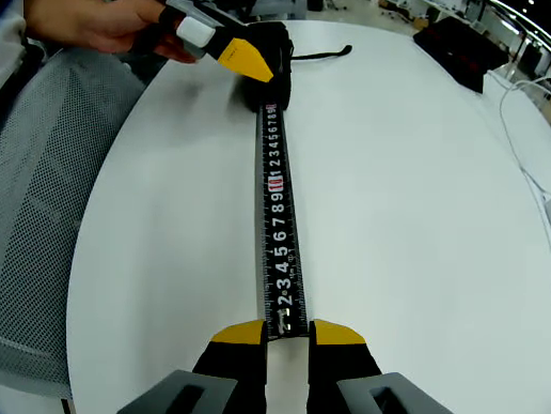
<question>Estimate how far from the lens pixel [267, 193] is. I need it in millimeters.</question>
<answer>Around 147 millimeters.</answer>
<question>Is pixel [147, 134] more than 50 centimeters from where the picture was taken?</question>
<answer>No.</answer>
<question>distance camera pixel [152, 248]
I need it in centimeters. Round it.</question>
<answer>Around 16 centimeters.</answer>
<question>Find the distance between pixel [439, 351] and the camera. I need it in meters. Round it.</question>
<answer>Around 0.11 meters.</answer>
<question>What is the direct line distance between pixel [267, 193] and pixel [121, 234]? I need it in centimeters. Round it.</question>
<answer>Around 14 centimeters.</answer>
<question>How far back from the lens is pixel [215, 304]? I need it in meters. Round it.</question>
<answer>Around 0.14 meters.</answer>
